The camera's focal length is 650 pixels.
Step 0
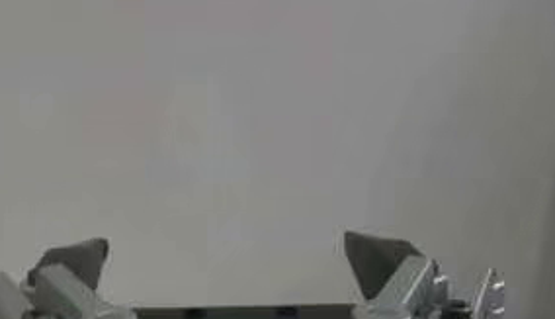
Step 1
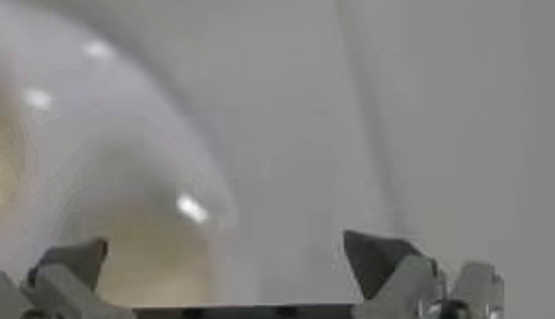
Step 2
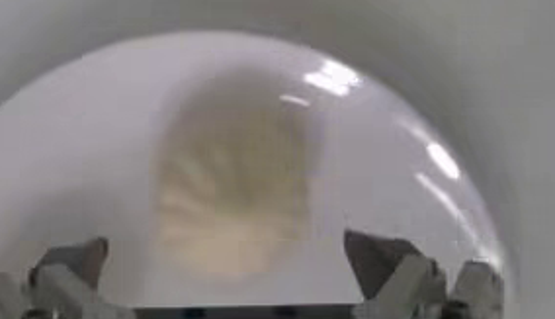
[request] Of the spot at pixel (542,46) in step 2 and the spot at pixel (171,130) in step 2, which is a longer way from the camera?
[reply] Between the spot at pixel (542,46) in step 2 and the spot at pixel (171,130) in step 2, the object deeper in the scene is the spot at pixel (542,46) in step 2.
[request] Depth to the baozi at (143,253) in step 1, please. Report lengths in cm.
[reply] The depth at the baozi at (143,253) in step 1 is 35.7 cm.
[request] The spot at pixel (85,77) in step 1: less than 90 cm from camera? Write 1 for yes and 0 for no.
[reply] 1
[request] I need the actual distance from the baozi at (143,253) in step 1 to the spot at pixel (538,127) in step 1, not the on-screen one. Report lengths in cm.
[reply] The 3D distance between the baozi at (143,253) in step 1 and the spot at pixel (538,127) in step 1 comes to 28.8 cm.
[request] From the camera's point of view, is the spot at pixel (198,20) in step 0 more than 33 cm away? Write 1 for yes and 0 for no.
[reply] 1
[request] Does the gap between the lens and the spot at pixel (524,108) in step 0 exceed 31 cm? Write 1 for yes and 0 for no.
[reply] 1
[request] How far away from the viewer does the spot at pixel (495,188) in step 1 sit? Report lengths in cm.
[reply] Relative to the camera, the spot at pixel (495,188) in step 1 sits at a depth of 48.9 cm.
